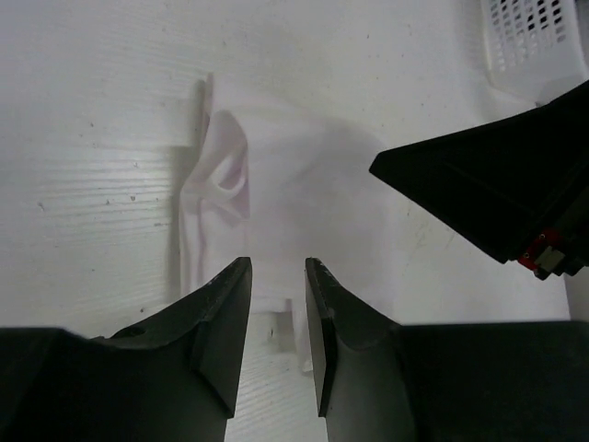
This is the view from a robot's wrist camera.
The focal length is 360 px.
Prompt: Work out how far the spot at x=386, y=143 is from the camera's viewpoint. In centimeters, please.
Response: 34.3 cm

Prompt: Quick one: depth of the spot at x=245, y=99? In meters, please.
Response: 0.253 m

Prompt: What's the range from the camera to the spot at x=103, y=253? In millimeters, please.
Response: 191 mm

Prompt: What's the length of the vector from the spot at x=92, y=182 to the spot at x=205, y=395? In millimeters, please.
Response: 157 mm

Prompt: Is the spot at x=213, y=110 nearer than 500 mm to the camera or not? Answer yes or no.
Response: Yes

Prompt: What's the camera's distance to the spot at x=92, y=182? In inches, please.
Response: 7.5 in

